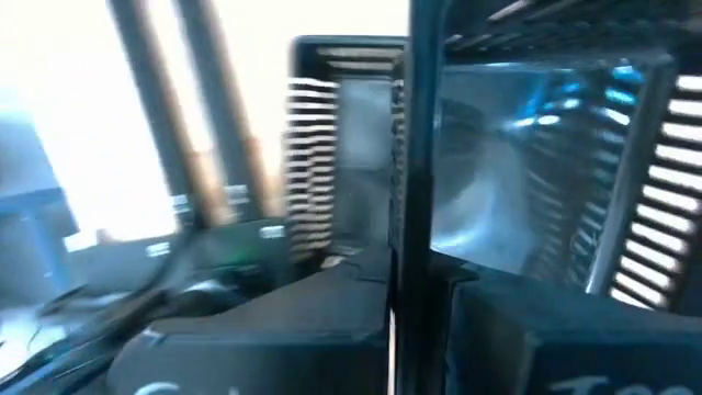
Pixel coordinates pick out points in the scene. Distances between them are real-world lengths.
Between point (640, 362) and point (296, 144), the distance is 22.7 cm.
A straight line from point (382, 17) to point (280, 249) would be 17.2 cm long.
The depth of point (280, 249) is 25.7 cm.
The range from the camera to point (382, 17) is 22.6 cm.
